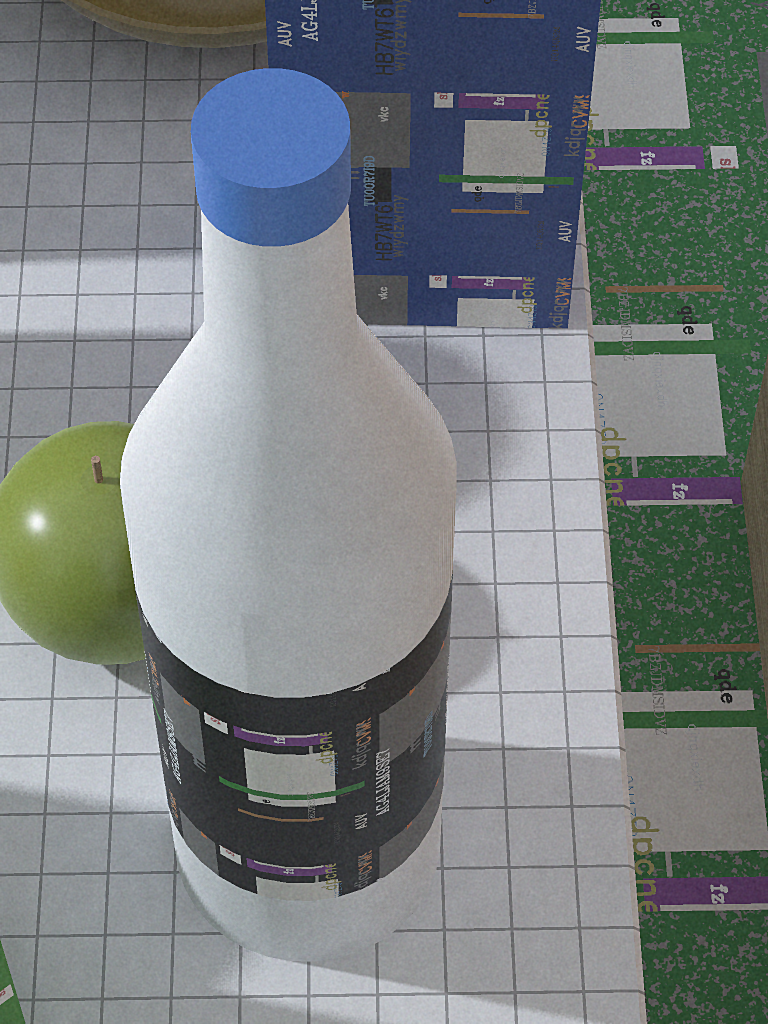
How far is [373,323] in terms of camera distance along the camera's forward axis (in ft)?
2.728

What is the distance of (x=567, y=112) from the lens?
0.745 metres

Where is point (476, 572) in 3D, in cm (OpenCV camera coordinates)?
(2.8, 1.9, 78.0)

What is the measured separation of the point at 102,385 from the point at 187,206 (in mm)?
79

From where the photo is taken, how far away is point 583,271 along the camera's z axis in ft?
2.774

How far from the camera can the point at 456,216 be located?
785 millimetres

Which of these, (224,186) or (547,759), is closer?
(224,186)

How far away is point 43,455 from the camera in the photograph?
730 millimetres

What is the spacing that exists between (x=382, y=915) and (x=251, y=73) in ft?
0.949

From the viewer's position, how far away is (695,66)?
2.016 metres

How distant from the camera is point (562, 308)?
82.2 cm

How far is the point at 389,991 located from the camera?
0.705 metres

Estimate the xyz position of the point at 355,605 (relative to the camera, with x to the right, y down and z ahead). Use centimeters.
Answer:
(-0.6, 2.0, 55.7)

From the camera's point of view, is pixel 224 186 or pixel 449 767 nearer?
pixel 224 186

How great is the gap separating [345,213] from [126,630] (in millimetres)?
253

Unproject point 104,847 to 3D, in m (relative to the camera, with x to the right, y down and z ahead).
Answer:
(-0.080, 0.096, 0.729)

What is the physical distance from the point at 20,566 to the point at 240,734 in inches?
5.50

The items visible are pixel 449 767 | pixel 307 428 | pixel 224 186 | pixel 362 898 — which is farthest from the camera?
pixel 449 767

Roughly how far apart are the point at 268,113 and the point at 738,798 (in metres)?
1.234

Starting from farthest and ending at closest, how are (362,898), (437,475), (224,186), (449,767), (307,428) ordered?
(449,767) > (362,898) > (437,475) > (307,428) > (224,186)

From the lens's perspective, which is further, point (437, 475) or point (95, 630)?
point (95, 630)

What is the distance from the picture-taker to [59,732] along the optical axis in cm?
75.0

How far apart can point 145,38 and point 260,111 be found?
15.68 inches
